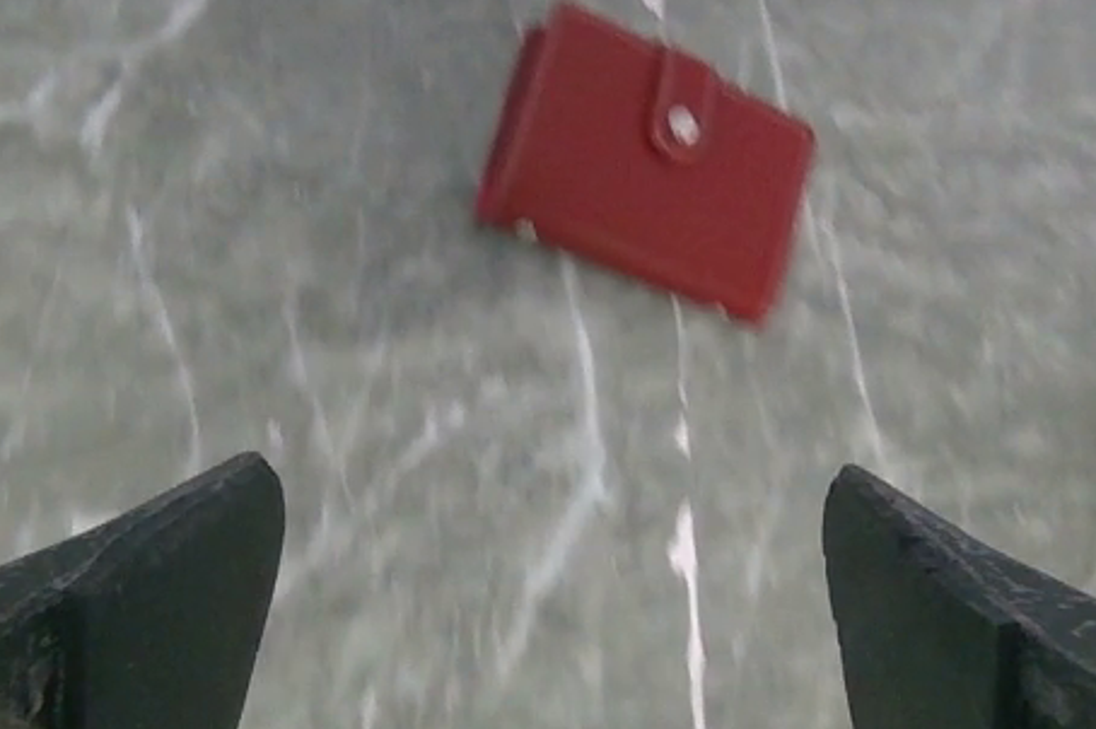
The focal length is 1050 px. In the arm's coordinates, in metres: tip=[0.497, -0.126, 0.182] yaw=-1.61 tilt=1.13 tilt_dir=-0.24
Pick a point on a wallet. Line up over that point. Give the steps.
Wallet: at (648, 165)
Spot straight below the gripper: (340, 522)
Offset right in the image ≈ 0.088 m
Offset up in the image ≈ 0.117 m
Image right, in the arm's axes = (cos(yaw), sin(yaw)) = (cos(-1.61), sin(-1.61)) = (-0.039, -0.999)
Image up, in the arm's axes = (-sin(yaw), cos(yaw)) = (0.999, -0.039)
Move = offset right · image right + offset up · image up = 0.088 · (-0.039, -0.999) + 0.117 · (0.999, -0.039) = (0.113, -0.092) m
Goal = tip + move = (0.497, -0.126) + (0.113, -0.092) = (0.610, -0.218) m
Length of the move = √(0.113² + (-0.092)²) = 0.146 m
Lined up before moving (within 0.02 m)? 0.146 ≥ 0.02, so no
